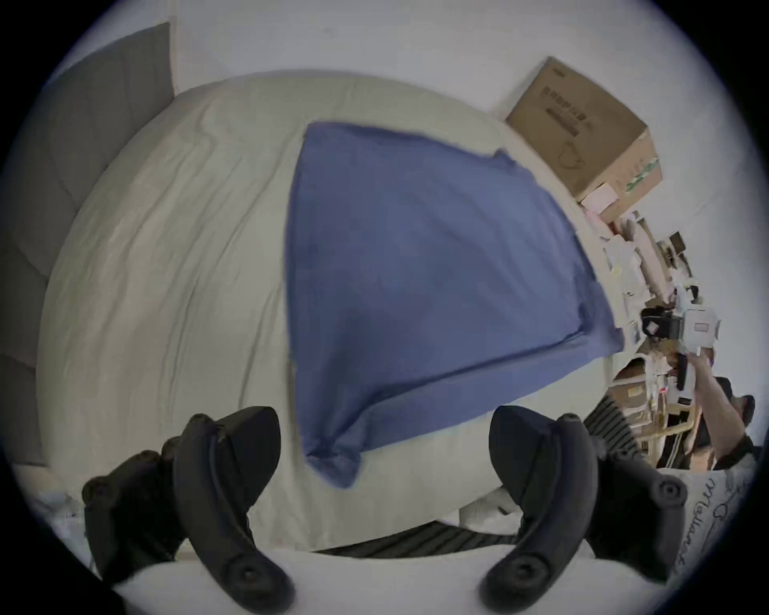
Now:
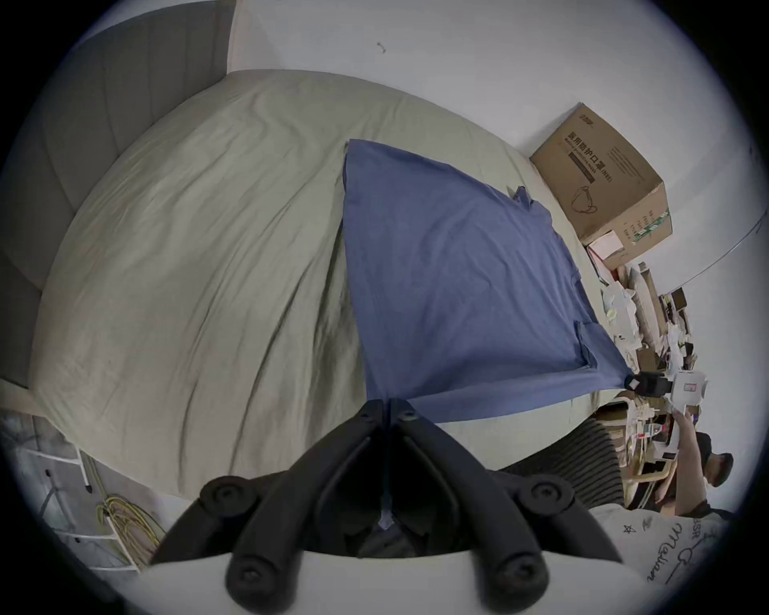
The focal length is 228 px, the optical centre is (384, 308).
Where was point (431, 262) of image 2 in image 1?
[417, 250]
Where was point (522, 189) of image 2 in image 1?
[501, 150]
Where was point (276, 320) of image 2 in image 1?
[249, 356]
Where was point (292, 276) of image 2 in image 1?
[258, 301]
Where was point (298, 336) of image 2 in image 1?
[276, 368]
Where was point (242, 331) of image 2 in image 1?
[216, 374]
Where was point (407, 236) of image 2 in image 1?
[384, 225]
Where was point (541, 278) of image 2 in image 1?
[542, 244]
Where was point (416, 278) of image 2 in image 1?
[401, 273]
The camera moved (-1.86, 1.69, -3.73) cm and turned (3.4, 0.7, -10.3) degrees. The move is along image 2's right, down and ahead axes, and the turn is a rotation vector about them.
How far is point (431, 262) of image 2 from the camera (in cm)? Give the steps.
In image 1: (417, 250)
Lens distortion: small
Without the rotation = (417, 250) rotated by (-3.4, -0.7, 10.3) degrees = (422, 271)
Shift in x = 422 − 431 = -9 px, too small to triangulate
Estimated depth ≈ 28.6 cm
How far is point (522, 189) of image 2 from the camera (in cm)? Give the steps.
In image 1: (501, 150)
Lens distortion: too large to triangulate
Estimated depth ≈ 49.7 cm
